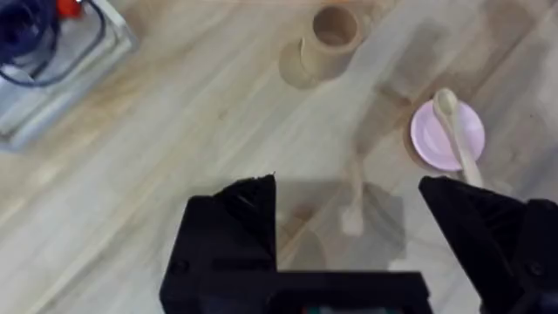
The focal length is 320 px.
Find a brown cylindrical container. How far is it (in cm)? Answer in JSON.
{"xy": [334, 31], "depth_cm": 34.1}
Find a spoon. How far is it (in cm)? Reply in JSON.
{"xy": [446, 103], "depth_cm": 34.4}
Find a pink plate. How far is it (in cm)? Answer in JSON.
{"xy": [429, 138], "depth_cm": 34.9}
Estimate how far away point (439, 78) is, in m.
0.36
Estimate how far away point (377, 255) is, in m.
0.33
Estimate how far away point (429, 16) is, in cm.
37.8
